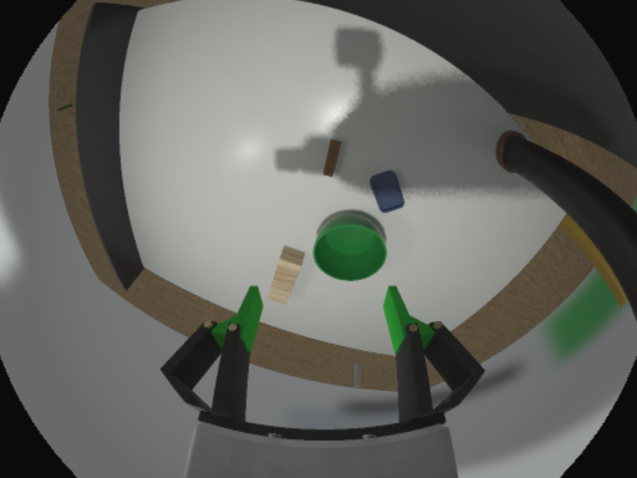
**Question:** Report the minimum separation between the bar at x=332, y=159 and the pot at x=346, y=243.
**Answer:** 0.077 m

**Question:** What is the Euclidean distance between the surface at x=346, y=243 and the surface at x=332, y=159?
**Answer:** 0.195 m

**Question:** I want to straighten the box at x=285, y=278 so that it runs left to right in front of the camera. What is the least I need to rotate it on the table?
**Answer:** 71°

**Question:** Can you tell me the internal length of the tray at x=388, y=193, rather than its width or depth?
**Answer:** 0.070 m

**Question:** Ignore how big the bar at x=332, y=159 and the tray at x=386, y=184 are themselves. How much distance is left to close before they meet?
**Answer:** 0.069 m

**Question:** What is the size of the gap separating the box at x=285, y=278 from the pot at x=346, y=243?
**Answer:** 0.046 m

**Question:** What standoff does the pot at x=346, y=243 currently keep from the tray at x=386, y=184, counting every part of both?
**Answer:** 0.027 m

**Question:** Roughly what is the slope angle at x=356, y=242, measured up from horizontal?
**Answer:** 0°

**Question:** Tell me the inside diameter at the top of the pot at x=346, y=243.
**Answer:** 0.138 m

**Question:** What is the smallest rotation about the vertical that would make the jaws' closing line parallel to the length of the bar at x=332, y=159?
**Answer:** 78°

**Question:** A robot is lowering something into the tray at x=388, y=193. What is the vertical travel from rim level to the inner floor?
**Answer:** 0.008 m

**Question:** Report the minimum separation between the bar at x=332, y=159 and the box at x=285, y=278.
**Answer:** 0.203 m

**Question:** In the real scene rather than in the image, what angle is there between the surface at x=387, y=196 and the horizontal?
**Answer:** 0°

